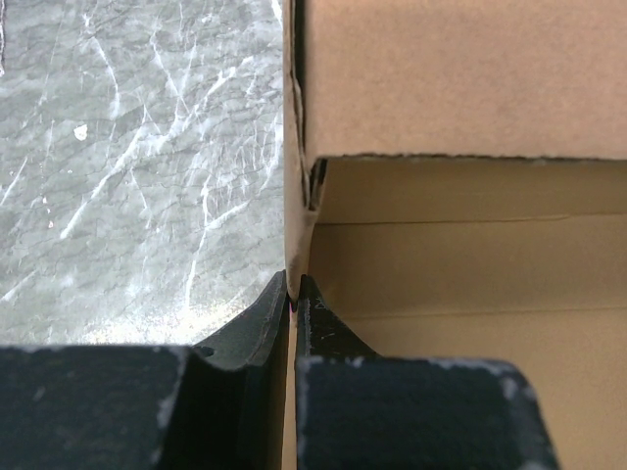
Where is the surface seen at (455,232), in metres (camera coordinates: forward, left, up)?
(0.243, -0.091, 0.003)

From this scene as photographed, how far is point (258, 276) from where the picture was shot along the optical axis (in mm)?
228

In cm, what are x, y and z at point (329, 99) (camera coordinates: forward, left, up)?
(7.7, -0.4, 2.8)

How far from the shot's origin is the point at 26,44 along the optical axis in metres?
0.25

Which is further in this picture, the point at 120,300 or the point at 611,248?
the point at 611,248

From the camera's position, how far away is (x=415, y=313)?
0.755ft

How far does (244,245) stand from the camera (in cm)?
23.2

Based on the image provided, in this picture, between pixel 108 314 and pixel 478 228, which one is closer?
pixel 108 314

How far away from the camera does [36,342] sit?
207 millimetres

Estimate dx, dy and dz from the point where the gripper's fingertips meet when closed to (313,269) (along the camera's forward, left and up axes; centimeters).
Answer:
(8.1, -0.7, -0.2)

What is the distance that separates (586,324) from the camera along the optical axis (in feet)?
0.77

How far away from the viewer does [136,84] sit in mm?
252

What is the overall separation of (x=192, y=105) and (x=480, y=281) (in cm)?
21.7

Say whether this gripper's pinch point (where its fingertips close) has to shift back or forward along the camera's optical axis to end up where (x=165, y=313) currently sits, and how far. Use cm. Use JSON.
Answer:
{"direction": "forward", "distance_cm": 6.8}

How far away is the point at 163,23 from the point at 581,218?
313 millimetres

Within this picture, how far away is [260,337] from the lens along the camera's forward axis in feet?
0.28

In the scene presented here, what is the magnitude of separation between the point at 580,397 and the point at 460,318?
3.24 inches

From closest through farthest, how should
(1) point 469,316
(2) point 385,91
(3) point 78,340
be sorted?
(2) point 385,91, (3) point 78,340, (1) point 469,316

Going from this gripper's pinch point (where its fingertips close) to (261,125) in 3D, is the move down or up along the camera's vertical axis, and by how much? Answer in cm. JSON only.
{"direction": "up", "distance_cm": 9.1}

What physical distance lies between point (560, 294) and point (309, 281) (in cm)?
18.9

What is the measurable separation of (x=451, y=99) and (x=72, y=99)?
255mm

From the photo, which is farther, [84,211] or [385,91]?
[84,211]

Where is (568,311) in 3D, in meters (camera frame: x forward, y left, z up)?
(0.236, -0.159, -0.046)

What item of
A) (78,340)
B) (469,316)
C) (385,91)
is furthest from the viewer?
(469,316)

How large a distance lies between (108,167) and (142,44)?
0.305 ft

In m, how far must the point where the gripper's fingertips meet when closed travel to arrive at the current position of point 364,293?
0.09

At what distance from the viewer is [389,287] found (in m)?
0.23
